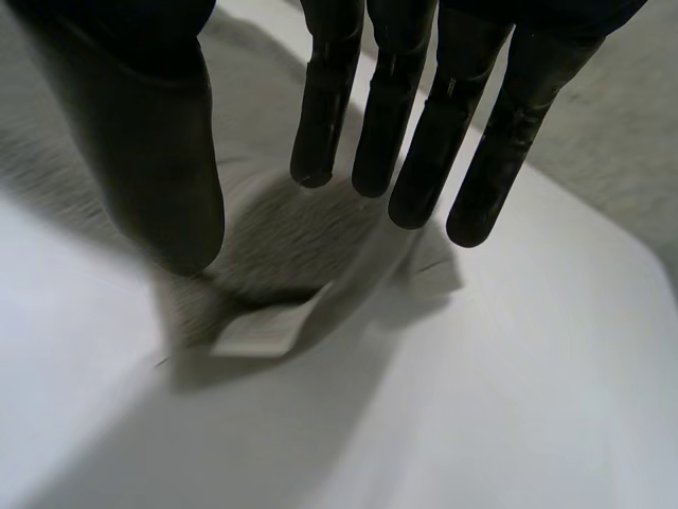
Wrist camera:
Which is at less depth: the point at (x=473, y=259) or the point at (x=644, y=270)?
Answer: the point at (x=473, y=259)
What's farther from the viewpoint: the point at (x=420, y=490) or the point at (x=673, y=117)?
Answer: the point at (x=673, y=117)
Guess how far the point at (x=617, y=229) is from the lens.
Answer: 60.1 centimetres
If I'm looking through this camera, how far away is the point at (x=533, y=239)?
Answer: 43.4 centimetres
Work out how far the point at (x=547, y=142) is from the camera's viewpoint.
Answer: 60.9 centimetres
